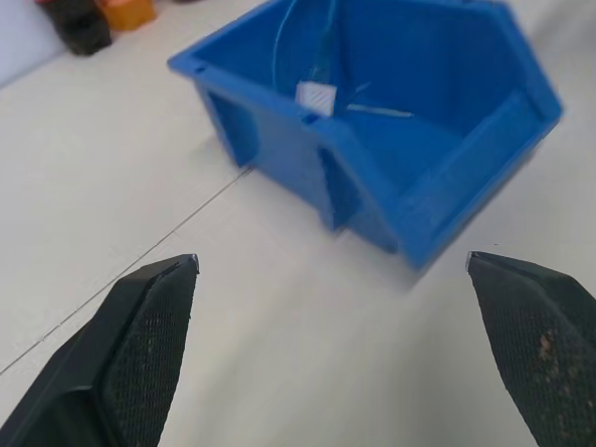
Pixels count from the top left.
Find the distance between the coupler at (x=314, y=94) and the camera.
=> 10.1in
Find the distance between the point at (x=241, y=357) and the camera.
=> 7.6in
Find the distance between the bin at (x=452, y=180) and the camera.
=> 7.1in
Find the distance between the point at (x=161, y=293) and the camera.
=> 3.1in
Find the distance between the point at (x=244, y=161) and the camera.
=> 10.8in
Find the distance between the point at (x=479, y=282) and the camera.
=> 3.8in
